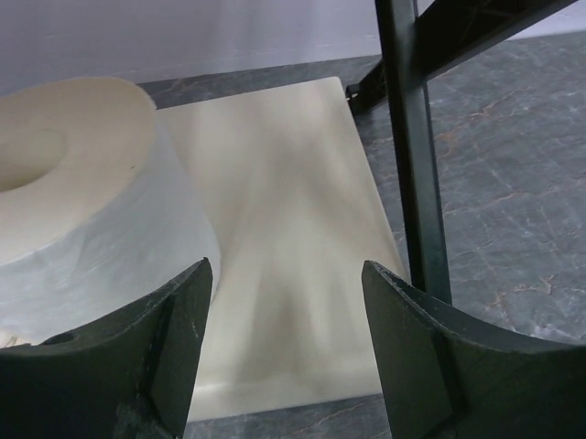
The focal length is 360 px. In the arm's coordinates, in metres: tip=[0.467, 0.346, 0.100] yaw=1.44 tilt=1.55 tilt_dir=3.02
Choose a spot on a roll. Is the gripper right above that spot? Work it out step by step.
Roll: at (104, 221)
Spot straight below the gripper: (301, 322)
Offset right in the image ≈ -0.057 m
Offset up in the image ≈ -0.001 m
Image right, in the arm's axes = (cos(yaw), sin(yaw)) = (cos(1.44), sin(1.44)) = (0.130, 0.991)
Image up, in the arm's axes = (-sin(yaw), cos(yaw)) = (-0.991, 0.130)
Move = offset right * image right + offset up * image up = -0.057 * (0.130, 0.991) + (-0.001) * (-0.991, 0.130) = (-0.006, -0.057) m
New position = tip + move = (0.467, 0.346) + (-0.006, -0.057) = (0.461, 0.289) m
Distance to move = sqrt((-0.006)^2 + (-0.057)^2) = 0.057 m
Lined up (within 0.02 m)? 0.057 >= 0.02, so no
